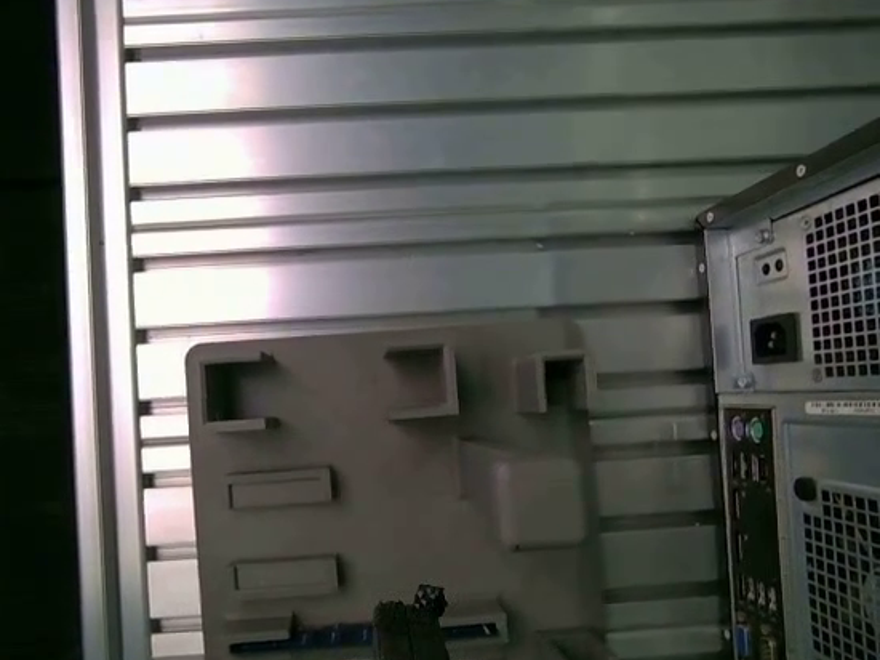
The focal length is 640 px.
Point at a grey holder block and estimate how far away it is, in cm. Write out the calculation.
Location: (530, 494)
Endpoints: (522, 454), (522, 548)
Size in pixels = 548 - 454 = 94 px
Actual size ≈ 3.0 cm
Distance = focal length * actual size / size in pixels = 640 * 3.0 / 94 = 20.4 cm
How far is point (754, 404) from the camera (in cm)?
31.3
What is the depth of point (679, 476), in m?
0.35
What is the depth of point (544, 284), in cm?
35.3
